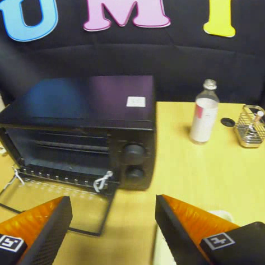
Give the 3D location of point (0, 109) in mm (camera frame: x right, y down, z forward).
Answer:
(-492, -95, 555)

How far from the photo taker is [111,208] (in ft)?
1.152

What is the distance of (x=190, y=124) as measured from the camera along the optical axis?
580 millimetres

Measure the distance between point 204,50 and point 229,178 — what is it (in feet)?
1.971

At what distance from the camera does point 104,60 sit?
0.720 metres

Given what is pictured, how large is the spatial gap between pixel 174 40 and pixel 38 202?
78.7cm

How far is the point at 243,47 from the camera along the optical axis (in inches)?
25.20

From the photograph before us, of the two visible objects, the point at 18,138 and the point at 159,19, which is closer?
the point at 18,138

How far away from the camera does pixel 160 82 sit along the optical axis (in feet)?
2.562

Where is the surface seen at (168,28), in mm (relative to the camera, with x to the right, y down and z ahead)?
(157, -474, 617)

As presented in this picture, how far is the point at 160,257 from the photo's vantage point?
24.3 cm

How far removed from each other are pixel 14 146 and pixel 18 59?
0.616m

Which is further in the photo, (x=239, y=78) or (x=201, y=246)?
(x=239, y=78)

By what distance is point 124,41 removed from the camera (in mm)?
664

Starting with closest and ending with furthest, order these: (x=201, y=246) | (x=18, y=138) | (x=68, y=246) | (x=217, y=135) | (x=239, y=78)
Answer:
(x=201, y=246), (x=68, y=246), (x=18, y=138), (x=217, y=135), (x=239, y=78)

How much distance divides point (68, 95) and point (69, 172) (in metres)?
0.191

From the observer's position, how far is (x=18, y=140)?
14.71 inches
